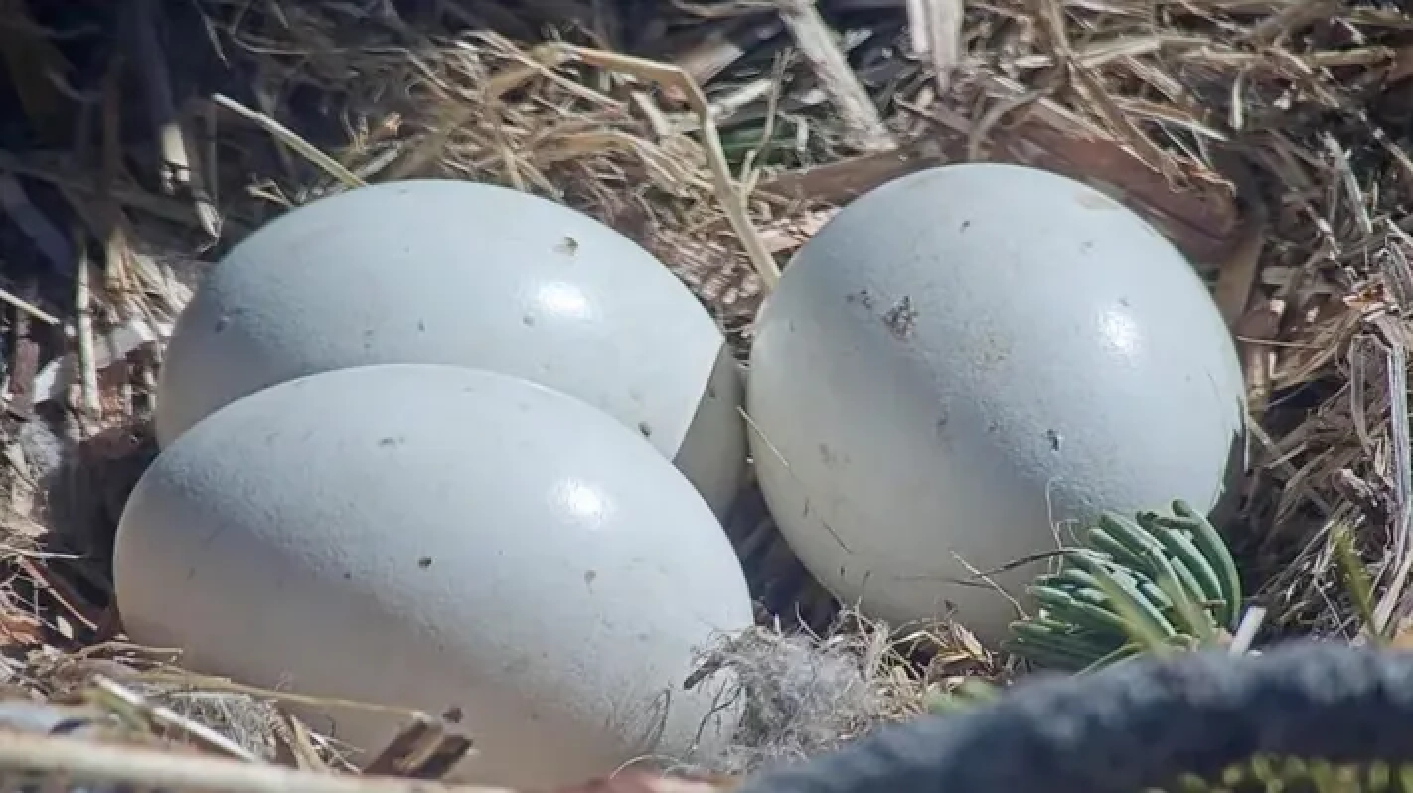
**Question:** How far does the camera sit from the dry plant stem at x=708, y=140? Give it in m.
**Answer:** Looks like 0.441 m.

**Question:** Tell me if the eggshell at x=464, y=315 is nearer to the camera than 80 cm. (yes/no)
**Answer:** yes

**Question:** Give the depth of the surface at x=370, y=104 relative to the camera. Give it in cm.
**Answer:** Estimated at 48.1 cm.

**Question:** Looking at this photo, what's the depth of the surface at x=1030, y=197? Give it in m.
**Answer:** Close to 0.400 m.

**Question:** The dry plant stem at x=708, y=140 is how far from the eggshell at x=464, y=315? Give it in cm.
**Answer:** Around 6.4 cm.

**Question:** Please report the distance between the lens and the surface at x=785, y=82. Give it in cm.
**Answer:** Estimated at 49.0 cm.

